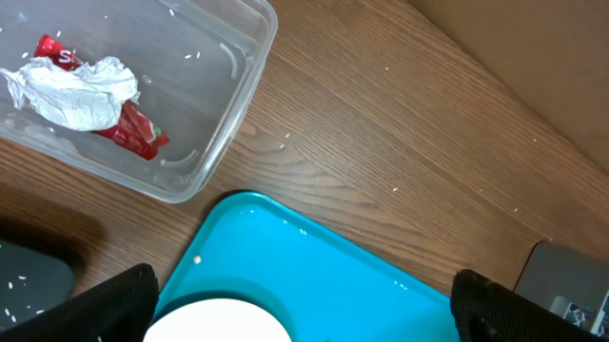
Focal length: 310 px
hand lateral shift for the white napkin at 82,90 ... Left: 193mm.
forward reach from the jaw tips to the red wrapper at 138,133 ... 213mm.
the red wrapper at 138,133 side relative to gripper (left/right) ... Left.
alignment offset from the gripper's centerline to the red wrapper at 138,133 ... Left: 162mm / down: 25mm.
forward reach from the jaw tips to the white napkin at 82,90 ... 197mm.
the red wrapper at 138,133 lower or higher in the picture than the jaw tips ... Higher.
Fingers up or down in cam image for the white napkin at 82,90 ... Up.
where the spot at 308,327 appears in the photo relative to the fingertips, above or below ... Below.
